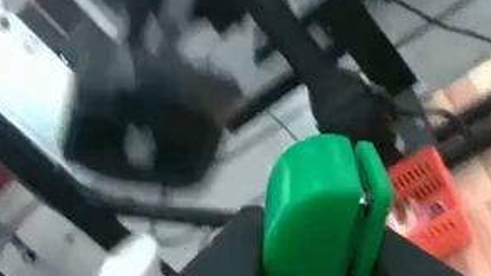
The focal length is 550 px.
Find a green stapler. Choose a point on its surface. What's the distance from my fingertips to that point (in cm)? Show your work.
Where the fingertips would meet: at (304, 228), depth: about 10.9 cm
Green stapler: at (322, 243), depth: about 8.0 cm
Forward = object depth - fingertip depth = 8.0 - 10.9 = -2.9 cm
Right of the fingertips: about 0.0 cm
Down from the fingertips: about -0.3 cm
Straight-line distance = sqrt(forward^2 + right^2 + down^2) = sqrt((-2.9)^2 + 0.0^2 + (-0.3)^2) = 2.9 cm
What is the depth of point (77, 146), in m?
0.205
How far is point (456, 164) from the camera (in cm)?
65.5
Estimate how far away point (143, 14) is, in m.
0.201
